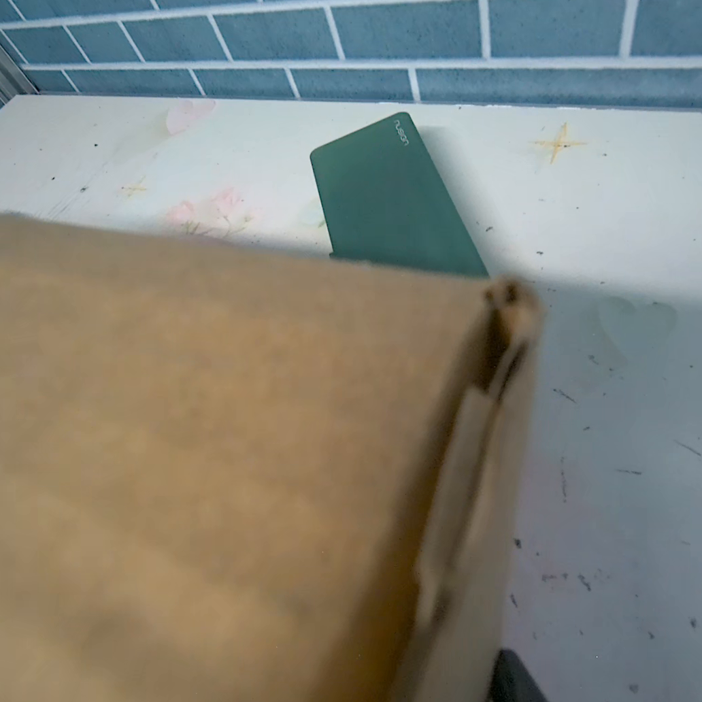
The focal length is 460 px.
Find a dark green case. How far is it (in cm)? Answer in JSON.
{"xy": [392, 218], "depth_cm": 25.0}
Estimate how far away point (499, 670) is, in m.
0.086
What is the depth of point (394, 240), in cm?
24.3
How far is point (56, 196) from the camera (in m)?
0.411
